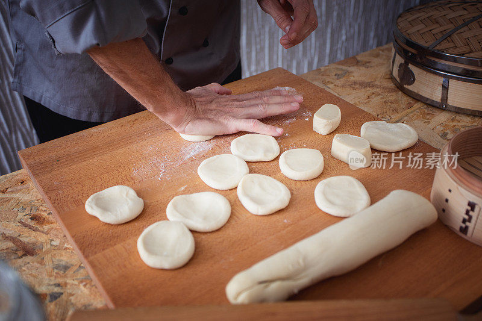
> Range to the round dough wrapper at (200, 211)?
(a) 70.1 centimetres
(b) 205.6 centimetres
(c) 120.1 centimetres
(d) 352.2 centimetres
a
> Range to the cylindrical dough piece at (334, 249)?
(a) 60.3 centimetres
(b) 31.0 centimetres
a
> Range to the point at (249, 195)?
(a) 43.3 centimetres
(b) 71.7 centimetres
b
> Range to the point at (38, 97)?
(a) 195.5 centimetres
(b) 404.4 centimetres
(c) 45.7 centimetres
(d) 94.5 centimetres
d
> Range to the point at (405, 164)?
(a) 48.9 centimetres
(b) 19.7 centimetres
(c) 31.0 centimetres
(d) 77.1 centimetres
d
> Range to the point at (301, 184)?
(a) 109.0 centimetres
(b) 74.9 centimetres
b
